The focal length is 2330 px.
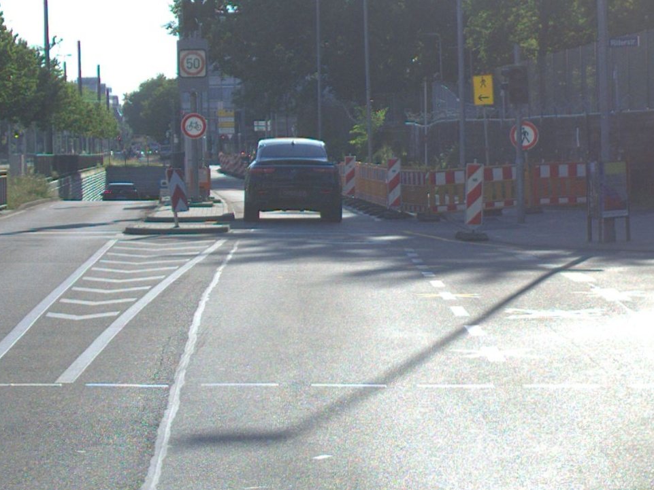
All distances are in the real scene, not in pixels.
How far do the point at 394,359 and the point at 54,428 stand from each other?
465cm

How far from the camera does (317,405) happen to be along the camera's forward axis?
14064 mm

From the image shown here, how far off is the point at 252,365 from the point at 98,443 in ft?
13.8

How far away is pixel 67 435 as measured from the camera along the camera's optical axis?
41.5ft

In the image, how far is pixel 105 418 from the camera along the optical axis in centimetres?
1354

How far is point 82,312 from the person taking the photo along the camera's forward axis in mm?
21347

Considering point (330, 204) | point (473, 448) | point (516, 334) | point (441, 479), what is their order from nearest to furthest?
point (441, 479)
point (473, 448)
point (516, 334)
point (330, 204)

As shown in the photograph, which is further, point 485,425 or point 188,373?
point 188,373

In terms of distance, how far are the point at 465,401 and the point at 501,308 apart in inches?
285

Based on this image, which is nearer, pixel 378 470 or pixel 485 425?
pixel 378 470

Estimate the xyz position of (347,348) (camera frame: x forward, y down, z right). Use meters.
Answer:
(17.90, 0.79, 0.15)

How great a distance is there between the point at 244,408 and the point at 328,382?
1.76 m

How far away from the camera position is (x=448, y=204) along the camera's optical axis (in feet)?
160

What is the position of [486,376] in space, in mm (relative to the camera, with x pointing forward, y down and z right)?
(16137, 905, 1102)

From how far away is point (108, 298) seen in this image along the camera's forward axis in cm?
2357

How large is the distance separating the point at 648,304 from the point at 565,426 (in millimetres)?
9071

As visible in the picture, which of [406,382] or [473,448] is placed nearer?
[473,448]

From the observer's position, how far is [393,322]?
66.5 ft

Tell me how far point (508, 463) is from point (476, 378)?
4.25m

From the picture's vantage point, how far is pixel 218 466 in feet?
37.5

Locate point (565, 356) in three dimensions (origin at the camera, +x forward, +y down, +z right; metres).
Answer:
(17.43, 0.83, 1.79)

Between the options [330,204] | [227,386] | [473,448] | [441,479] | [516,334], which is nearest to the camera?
[441,479]

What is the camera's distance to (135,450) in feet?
39.4
